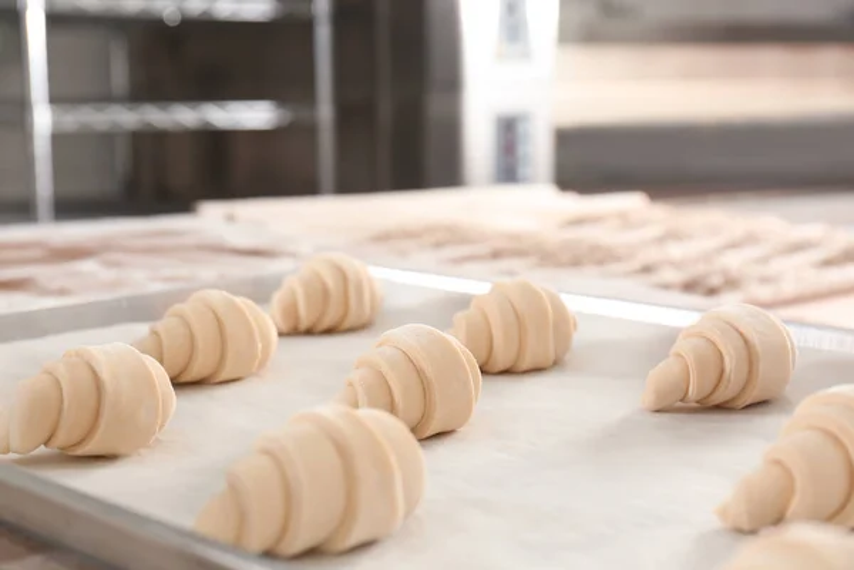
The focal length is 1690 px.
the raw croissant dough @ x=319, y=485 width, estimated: 5.4 centimetres
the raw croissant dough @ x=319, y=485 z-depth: 64.4 centimetres
